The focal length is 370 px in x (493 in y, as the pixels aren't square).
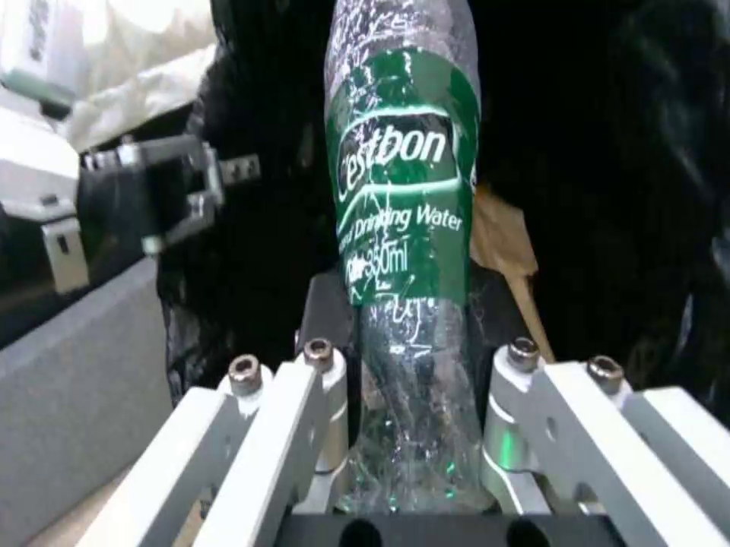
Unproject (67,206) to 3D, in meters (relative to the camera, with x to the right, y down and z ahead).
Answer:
(-0.128, -0.022, 0.157)

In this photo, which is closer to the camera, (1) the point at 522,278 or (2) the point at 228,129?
(2) the point at 228,129

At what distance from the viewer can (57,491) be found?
469 mm

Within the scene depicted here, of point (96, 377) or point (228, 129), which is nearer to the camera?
point (228, 129)

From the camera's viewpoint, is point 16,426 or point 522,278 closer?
point 522,278

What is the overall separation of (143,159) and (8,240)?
55mm

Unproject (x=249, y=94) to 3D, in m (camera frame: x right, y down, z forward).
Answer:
(-0.071, -0.083, 0.224)

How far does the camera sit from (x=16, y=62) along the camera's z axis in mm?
149

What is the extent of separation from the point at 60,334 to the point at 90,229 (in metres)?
0.369

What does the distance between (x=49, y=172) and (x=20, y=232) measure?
0.83 inches

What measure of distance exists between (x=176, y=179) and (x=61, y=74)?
55 mm

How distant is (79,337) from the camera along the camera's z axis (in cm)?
44.5

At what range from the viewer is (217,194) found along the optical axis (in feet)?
0.675

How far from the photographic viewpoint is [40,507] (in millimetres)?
464

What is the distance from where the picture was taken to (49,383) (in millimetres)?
435

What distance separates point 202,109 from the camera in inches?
8.40

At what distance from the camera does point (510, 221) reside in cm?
28.1

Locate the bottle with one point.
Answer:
(403, 197)
